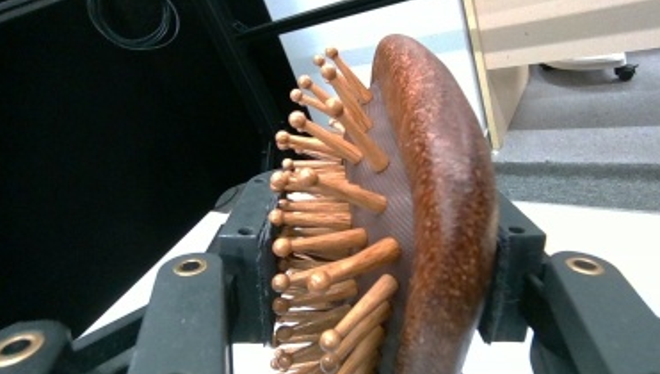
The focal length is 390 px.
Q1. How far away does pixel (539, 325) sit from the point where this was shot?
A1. 0.077 meters

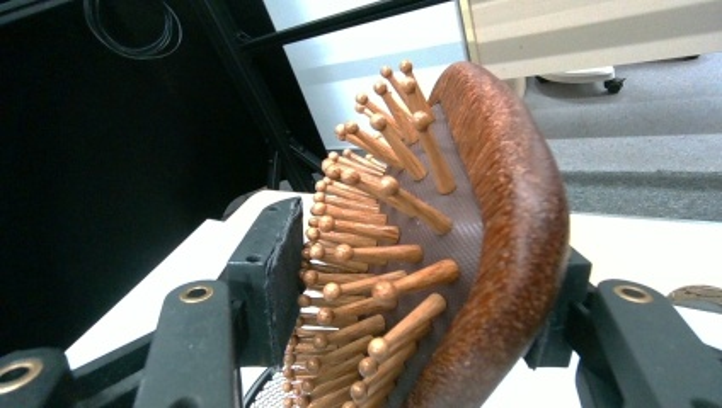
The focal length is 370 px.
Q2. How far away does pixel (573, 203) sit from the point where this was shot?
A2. 1.166 meters

